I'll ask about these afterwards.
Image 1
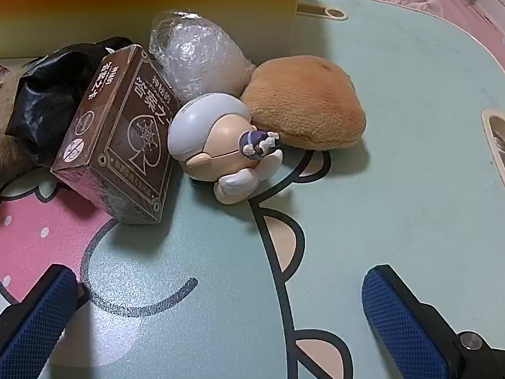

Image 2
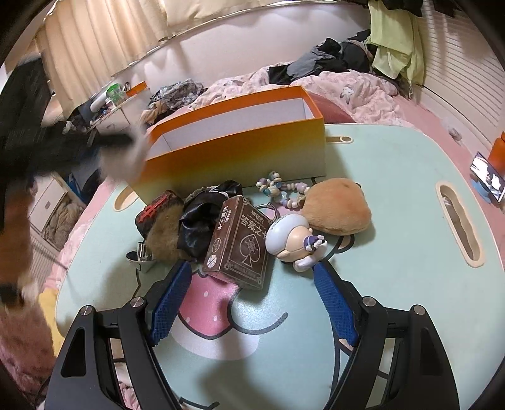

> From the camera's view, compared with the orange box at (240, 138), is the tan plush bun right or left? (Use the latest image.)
Right.
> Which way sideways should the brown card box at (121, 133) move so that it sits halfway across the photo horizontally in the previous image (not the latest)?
Right.
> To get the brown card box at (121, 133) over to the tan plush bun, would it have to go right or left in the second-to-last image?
Right.
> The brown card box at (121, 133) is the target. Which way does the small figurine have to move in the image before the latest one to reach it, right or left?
Left.
